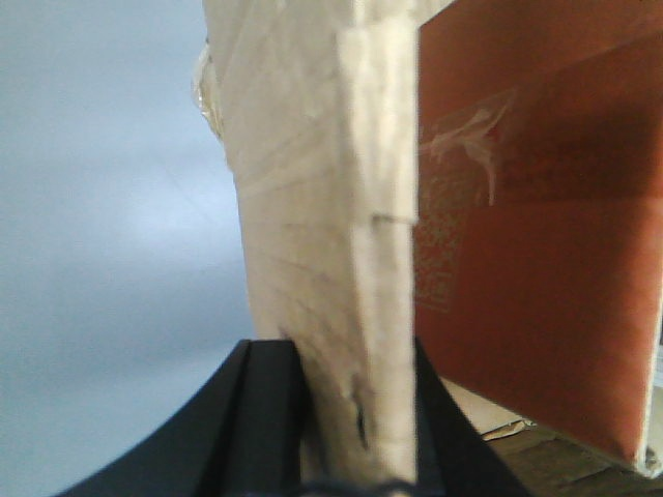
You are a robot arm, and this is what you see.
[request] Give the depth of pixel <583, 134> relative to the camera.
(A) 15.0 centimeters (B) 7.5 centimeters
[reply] A
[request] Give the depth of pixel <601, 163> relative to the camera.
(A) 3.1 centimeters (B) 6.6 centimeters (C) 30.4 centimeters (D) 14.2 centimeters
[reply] D
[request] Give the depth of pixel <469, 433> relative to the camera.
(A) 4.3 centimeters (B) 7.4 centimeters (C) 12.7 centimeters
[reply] B
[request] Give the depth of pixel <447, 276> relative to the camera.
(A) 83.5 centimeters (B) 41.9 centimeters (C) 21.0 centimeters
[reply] C
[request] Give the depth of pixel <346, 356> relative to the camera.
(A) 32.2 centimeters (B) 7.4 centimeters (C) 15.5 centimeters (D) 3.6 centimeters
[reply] B
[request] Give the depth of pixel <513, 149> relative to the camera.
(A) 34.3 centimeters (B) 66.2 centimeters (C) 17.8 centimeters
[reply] C
